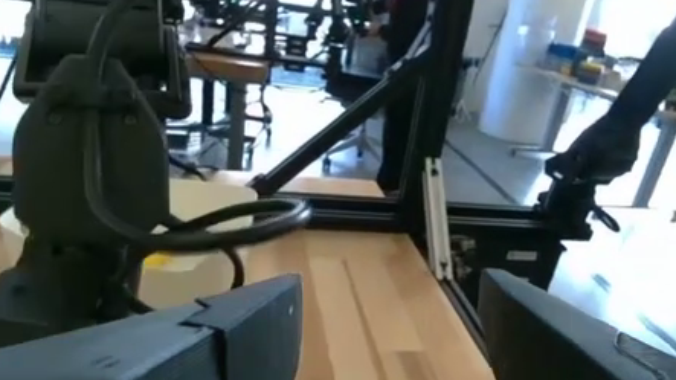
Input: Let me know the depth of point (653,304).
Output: 2.395m
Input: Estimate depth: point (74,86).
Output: 0.200m
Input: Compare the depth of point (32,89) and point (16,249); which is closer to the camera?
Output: Point (32,89)
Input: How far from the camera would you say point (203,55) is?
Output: 1.729m
